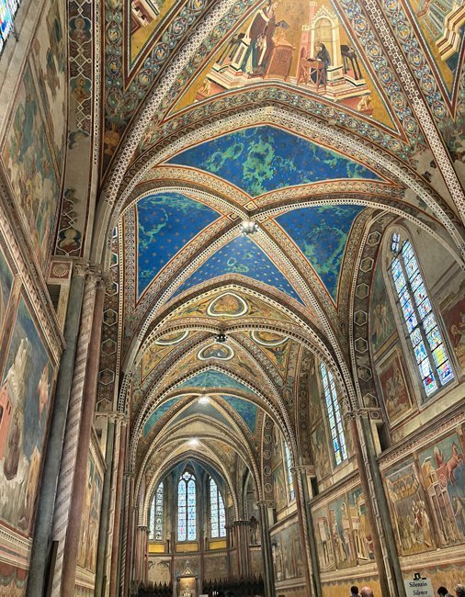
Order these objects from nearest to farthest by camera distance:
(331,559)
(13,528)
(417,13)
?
(13,528) < (417,13) < (331,559)

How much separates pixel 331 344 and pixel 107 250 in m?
8.93

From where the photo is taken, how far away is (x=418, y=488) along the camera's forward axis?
1157cm

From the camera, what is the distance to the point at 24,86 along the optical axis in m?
5.37

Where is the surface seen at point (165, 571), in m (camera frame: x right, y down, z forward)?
(-4.00, 16.41, 30.38)

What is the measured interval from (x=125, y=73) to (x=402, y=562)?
12.3 m

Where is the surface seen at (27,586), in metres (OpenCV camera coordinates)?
(-2.13, 2.98, 5.24)

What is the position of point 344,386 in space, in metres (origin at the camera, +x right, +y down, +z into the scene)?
(3.26, 2.56, 14.79)

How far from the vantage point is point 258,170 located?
39.6ft

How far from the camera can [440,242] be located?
10.6 m

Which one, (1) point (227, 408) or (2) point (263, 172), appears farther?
(1) point (227, 408)

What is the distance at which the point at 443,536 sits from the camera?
415 inches

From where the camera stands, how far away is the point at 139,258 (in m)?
13.3

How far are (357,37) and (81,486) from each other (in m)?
8.62

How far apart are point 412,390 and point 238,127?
7.51 metres

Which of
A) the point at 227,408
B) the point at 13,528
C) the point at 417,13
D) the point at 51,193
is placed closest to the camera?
the point at 13,528

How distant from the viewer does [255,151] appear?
11594 mm

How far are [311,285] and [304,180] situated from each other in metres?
3.72

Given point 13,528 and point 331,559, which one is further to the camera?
point 331,559

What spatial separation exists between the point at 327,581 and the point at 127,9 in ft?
56.1

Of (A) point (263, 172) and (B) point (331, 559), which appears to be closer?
(A) point (263, 172)

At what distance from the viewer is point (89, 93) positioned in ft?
26.3

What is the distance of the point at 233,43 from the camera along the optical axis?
9148 millimetres
